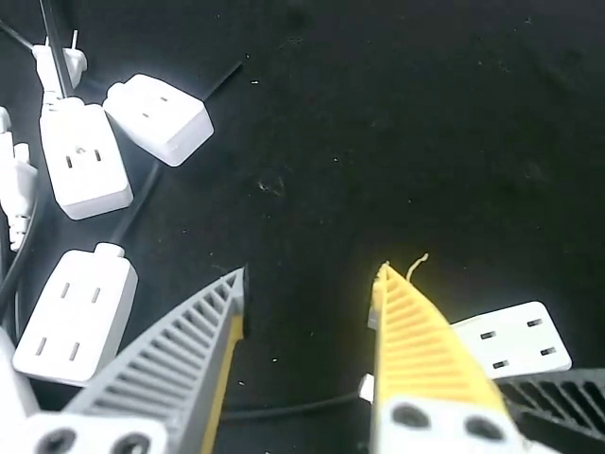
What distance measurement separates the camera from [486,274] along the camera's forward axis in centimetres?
20.9

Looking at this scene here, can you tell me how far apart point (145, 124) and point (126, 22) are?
10.6 centimetres

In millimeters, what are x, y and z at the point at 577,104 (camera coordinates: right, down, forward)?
(178, -73, 268)

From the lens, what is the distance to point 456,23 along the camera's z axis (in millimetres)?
295

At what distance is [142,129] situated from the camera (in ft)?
0.671

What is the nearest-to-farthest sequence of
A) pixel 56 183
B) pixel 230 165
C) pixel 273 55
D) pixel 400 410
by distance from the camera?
pixel 400 410 < pixel 56 183 < pixel 230 165 < pixel 273 55

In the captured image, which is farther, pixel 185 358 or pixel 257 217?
pixel 257 217

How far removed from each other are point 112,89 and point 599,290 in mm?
263

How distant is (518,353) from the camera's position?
169mm

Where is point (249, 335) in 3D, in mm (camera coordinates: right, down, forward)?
(-18, 49, 186)

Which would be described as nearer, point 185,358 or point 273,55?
point 185,358

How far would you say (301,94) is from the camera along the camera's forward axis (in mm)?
253

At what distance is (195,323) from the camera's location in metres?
0.105

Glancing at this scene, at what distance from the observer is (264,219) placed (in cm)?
21.3

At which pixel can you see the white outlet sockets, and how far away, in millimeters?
(83, 156), 196 millimeters

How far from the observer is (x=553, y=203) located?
0.231 metres

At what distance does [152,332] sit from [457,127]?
8.44 inches

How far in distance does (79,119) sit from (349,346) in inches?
6.41
